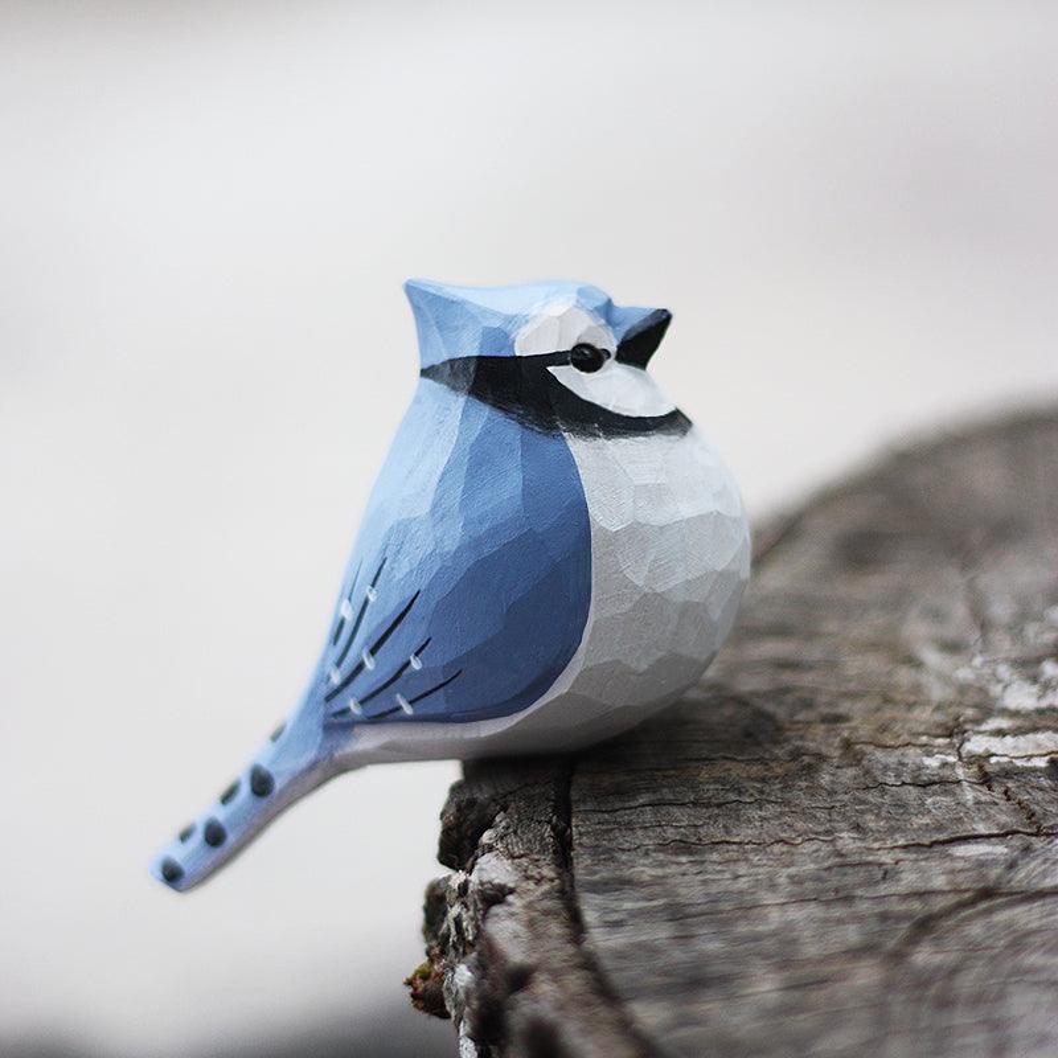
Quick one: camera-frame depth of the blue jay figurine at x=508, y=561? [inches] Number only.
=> 9.9
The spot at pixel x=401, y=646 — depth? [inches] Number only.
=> 10.1
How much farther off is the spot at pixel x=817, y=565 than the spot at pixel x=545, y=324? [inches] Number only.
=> 3.5
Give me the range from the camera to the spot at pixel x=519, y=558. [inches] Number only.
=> 9.9
